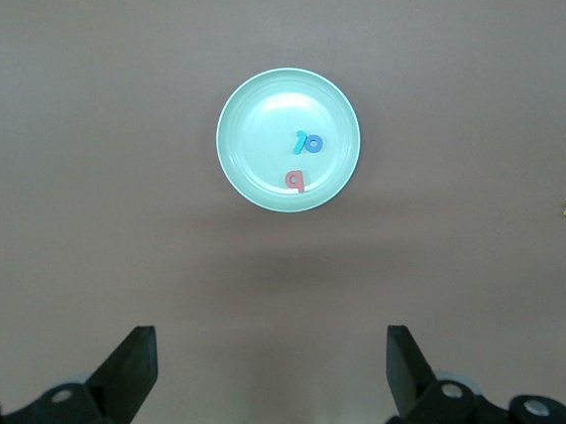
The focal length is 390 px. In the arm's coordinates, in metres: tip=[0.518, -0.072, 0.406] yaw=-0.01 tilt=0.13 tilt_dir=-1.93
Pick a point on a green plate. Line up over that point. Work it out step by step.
Green plate: pixel (289, 127)
Spot straight below the gripper: (303, 170)
Offset right in the image ≈ -0.019 m
Offset up in the image ≈ 0.063 m
Image right, in the arm's axes = (cos(yaw), sin(yaw)) = (cos(-0.01), sin(-0.01)) = (1.000, -0.010)
Image up, in the arm's axes = (-sin(yaw), cos(yaw)) = (0.010, 1.000)
Move = offset right × image right + offset up × image up = -0.019 × (1.000, -0.010) + 0.063 × (0.010, 1.000) = (-0.018, 0.063) m
New position = tip + move = (0.518, -0.072) + (-0.018, 0.063) = (0.500, -0.009) m
Length of the move = √((-0.018)² + 0.063²) = 0.066 m
Already lined up (within 0.02 m)? 0.066 ≥ 0.02, so no
